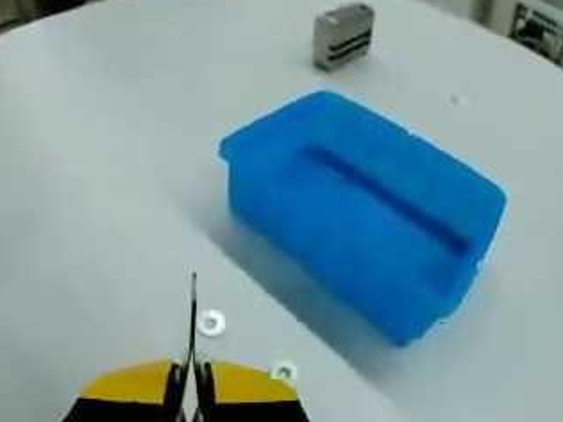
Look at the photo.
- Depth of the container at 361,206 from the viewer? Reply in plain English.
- It's roughly 280 mm from the lens.
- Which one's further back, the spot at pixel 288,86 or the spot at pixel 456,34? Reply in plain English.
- the spot at pixel 456,34
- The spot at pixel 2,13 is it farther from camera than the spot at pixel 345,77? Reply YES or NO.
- YES.
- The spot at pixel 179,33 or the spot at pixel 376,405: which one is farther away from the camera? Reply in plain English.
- The spot at pixel 179,33, I'd say.
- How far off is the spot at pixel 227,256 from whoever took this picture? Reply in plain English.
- It's about 237 mm away.
